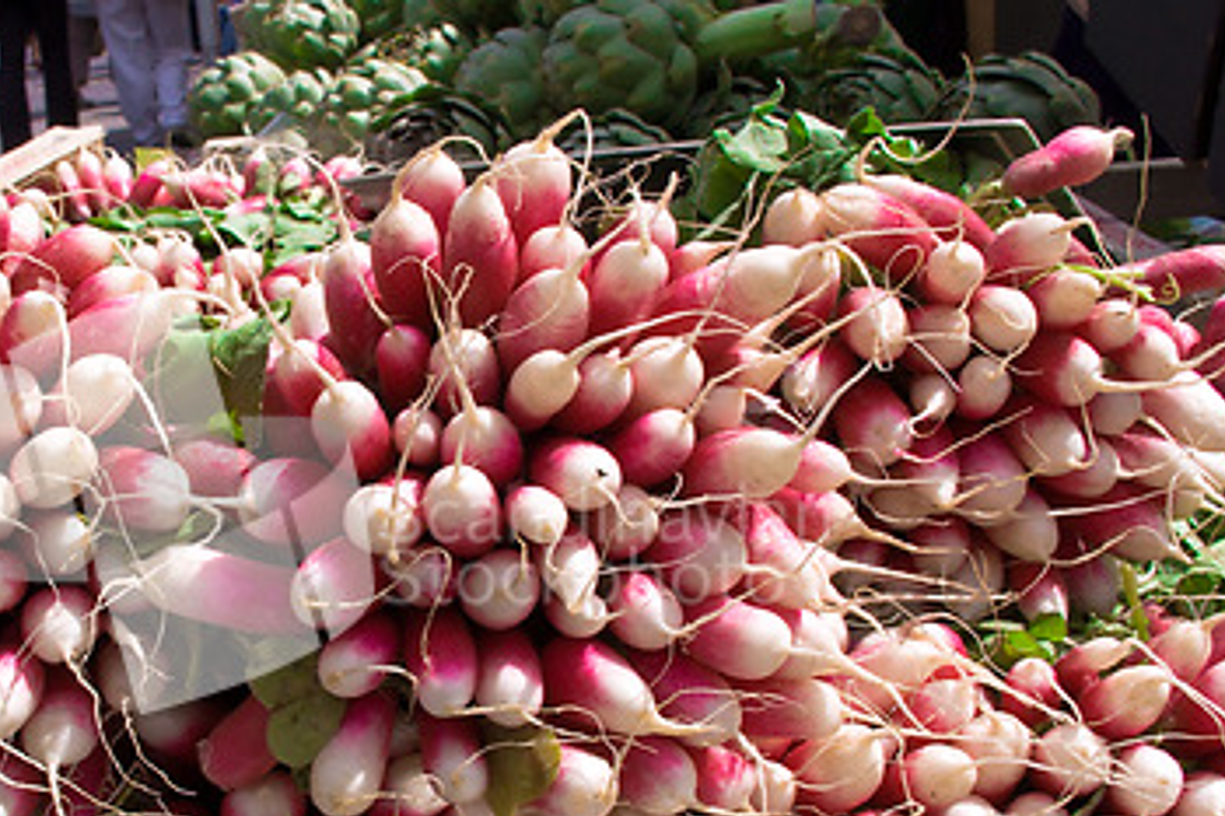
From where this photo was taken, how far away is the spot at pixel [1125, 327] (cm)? 59.9 cm
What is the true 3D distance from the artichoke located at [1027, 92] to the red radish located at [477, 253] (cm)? 54.8 cm
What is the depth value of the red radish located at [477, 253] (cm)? 52.4 cm
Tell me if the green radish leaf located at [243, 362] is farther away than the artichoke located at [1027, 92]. no
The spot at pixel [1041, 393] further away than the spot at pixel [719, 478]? yes
